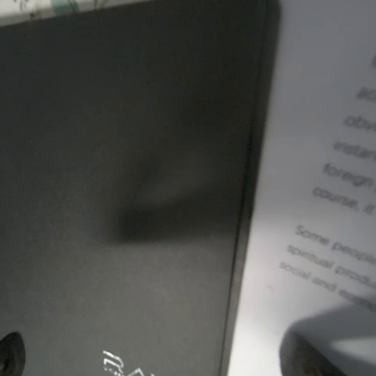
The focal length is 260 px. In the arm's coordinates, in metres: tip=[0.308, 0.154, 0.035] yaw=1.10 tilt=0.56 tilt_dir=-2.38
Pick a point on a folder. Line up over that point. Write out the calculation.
Folder: pixel (97, 157)
Going straight down, the gripper lands at: (178, 310)
Gap right in the picture: about -0.036 m
Gap up in the picture: about 0.061 m
Picture right, in the arm's axes = (cos(yaw), sin(yaw)) = (cos(1.10), sin(1.10)) = (0.454, 0.891)
Picture up, in the arm's axes = (-sin(yaw), cos(yaw)) = (-0.891, 0.454)
Move = gap right * picture right + gap up * picture up = -0.036 * (0.454, 0.891) + 0.061 * (-0.891, 0.454) = (-0.071, -0.004) m
Target = tip + move = (0.308, 0.154) + (-0.071, -0.004) = (0.237, 0.150) m
Length of the move = sqrt((-0.071)^2 + (-0.004)^2) = 0.071 m
Already lined up (within 0.02 m)? 0.071 >= 0.02, so no
